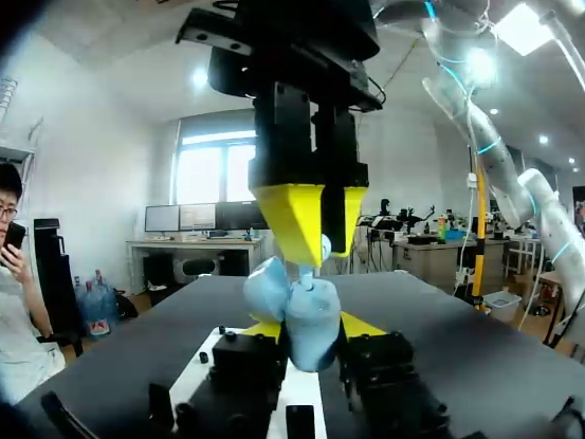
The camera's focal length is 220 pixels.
Query: What depth does the camera see the spot at pixel 339,399 at?
Result: 0.16 metres
Query: please estimate depth for the spot at pixel 337,109
Result: 0.11 metres
Query: From this vantage point, how far off is the spot at pixel 144,293?
Result: 2.32 metres
Query: Camera-to-spot at pixel 343,303 range?
Result: 0.44 metres
Query: How far away from the viewer does the spot at pixel 404,206 sit?
Result: 2.66 metres
Query: In this image, which is closer: the spot at pixel 202,131 or the spot at pixel 136,159?
Result: the spot at pixel 136,159
Query: Next, the distance between the spot at pixel 144,293 and the spot at pixel 404,206.
Result: 3.61 metres
